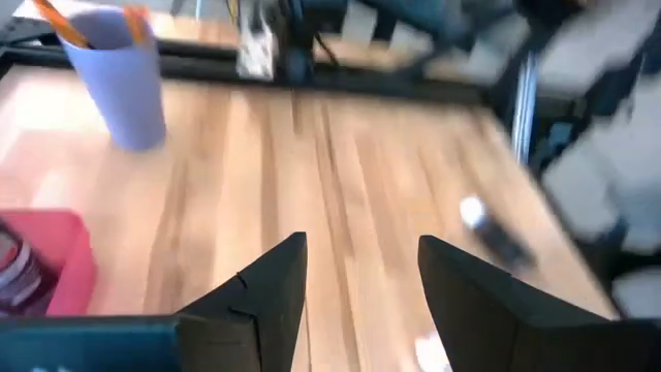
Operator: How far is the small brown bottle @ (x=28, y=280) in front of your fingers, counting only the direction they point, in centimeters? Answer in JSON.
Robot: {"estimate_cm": 10.2}
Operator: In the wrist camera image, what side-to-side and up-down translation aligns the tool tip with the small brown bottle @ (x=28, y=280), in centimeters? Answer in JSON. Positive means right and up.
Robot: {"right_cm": -22.8, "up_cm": -8.6}
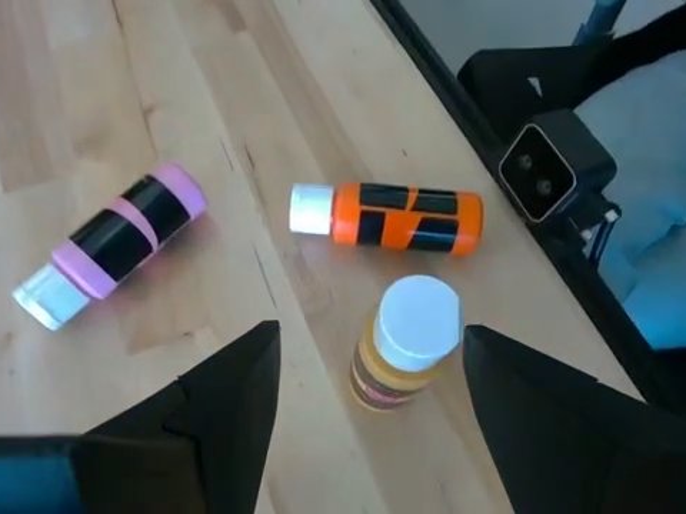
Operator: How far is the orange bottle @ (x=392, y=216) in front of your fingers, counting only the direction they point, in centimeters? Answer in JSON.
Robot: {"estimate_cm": 13.0}
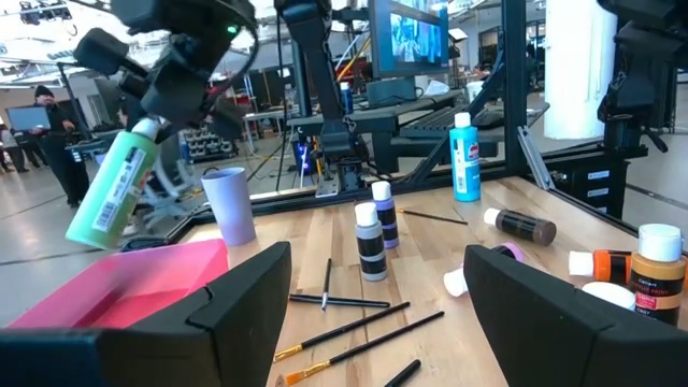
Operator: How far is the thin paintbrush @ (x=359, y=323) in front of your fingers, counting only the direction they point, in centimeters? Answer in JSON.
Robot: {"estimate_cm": 20.4}
